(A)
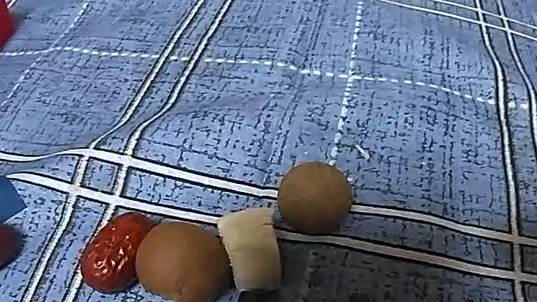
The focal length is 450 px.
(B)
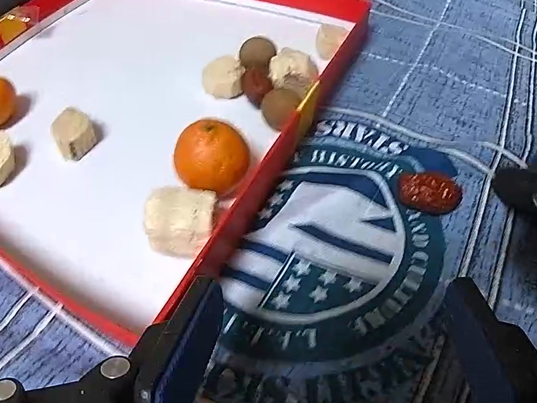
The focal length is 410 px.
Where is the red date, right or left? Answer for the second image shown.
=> Right.
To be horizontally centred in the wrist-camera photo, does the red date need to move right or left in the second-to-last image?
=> Right.
